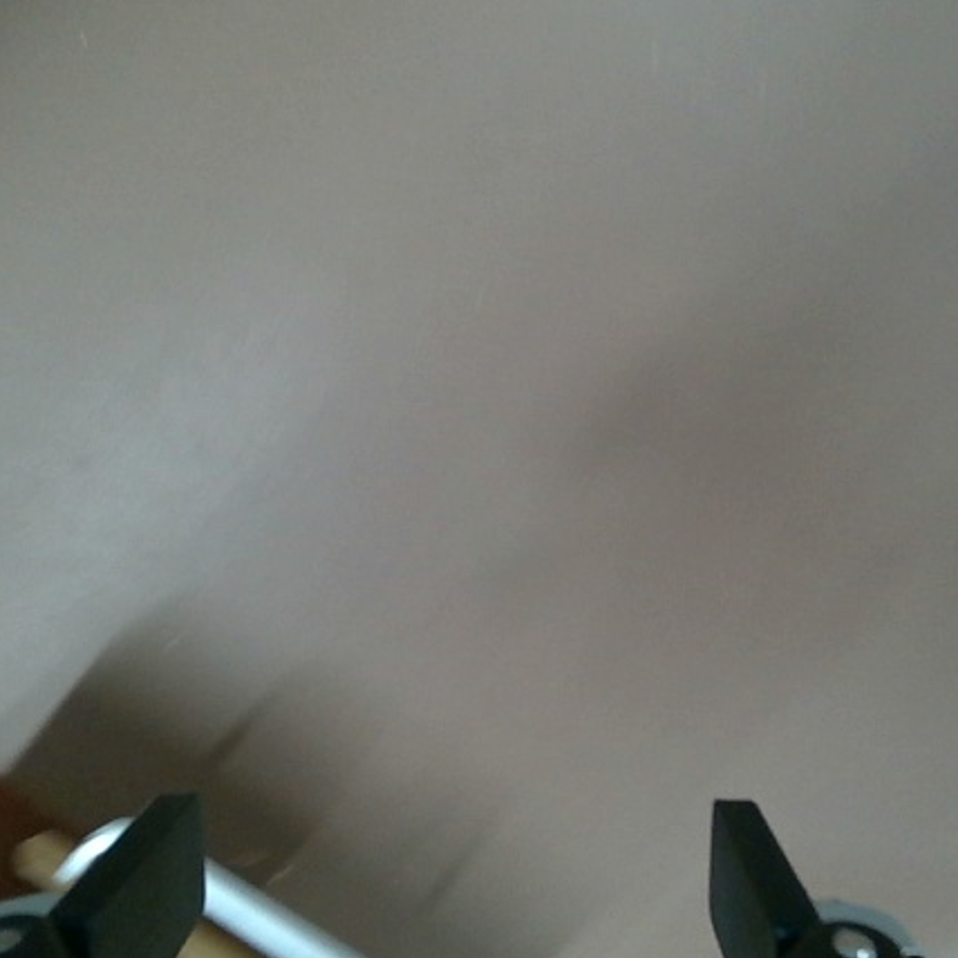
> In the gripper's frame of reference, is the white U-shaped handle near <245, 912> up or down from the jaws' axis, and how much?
15.6 cm down
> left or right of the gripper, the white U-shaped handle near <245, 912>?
left
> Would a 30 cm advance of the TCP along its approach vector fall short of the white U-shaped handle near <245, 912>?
no
